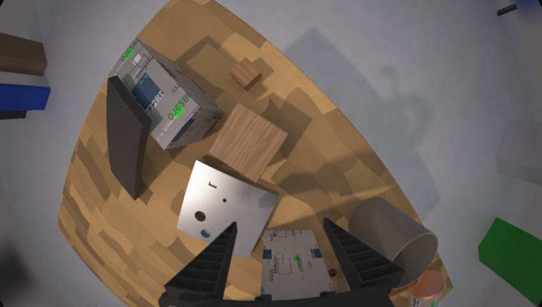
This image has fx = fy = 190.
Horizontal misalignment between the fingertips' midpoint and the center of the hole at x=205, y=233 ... 9.9 centimeters
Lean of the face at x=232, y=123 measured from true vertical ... 90 degrees
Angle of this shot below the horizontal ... 82 degrees
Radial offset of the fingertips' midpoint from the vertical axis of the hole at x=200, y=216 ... 9.7 centimeters
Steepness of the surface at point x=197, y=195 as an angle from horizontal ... 0 degrees
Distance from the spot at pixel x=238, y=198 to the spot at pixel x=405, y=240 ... 18.0 centimeters
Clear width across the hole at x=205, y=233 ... 1.3 centimeters
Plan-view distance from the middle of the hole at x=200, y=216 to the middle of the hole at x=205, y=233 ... 2.5 centimeters
